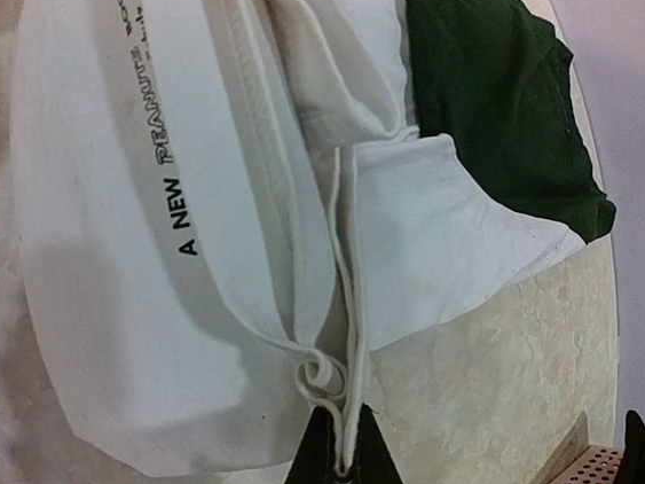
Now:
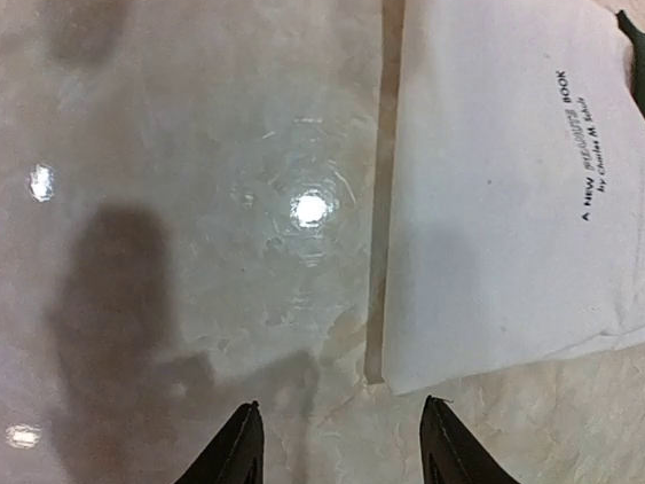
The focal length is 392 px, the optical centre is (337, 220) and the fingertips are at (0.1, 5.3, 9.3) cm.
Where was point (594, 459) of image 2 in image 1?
[468, 430]
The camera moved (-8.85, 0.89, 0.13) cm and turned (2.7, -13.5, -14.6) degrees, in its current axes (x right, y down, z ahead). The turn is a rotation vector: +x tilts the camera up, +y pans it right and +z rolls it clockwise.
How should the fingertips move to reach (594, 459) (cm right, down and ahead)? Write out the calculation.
Match in image 1: (468, 430)
Lens distortion: too large to triangulate
Depth ≈ 21.5 cm
Right of the camera ≈ 19.6 cm
Down from the camera ≈ 18.3 cm
From the fingertips = (right, down, depth) - fingertips = (19.6, 18.3, 21.5) - (0.1, 5.3, 9.3) = (19.5, 13.0, 12.2) cm
Is that point where the fingertips would close? no
